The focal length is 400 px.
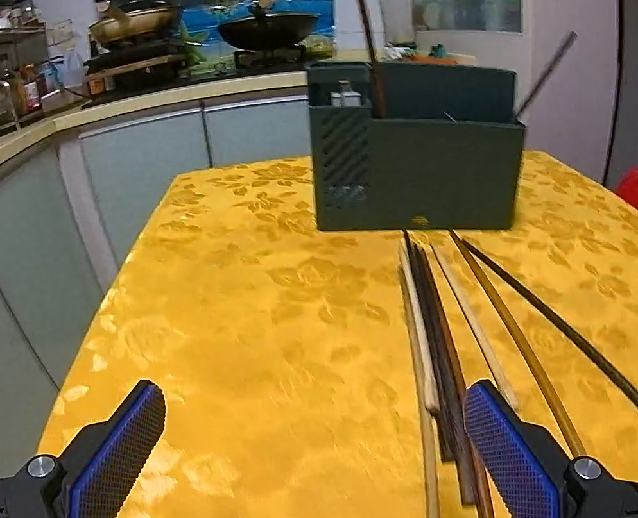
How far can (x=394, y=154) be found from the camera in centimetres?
35.3

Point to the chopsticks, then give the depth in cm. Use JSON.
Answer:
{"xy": [435, 338], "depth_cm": 25.3}

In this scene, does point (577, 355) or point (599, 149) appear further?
point (599, 149)

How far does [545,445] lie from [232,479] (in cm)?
15.9

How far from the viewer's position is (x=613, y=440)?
0.167 metres

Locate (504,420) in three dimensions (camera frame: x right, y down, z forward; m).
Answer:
(0.046, 0.039, 0.085)

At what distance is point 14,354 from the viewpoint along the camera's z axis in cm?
63.9

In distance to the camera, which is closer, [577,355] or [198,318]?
[577,355]

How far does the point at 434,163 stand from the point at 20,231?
2.891ft

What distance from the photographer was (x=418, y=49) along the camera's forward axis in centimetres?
134.1

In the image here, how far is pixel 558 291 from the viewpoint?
0.293 meters

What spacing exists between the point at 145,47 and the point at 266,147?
1.587ft

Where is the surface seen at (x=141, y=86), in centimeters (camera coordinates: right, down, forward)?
(-54.0, -53.9, 104.9)

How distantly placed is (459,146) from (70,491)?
0.370m

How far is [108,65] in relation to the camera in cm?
94.9

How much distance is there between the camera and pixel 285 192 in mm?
499

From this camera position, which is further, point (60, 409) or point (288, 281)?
point (288, 281)

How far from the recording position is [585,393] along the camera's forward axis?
0.202 m
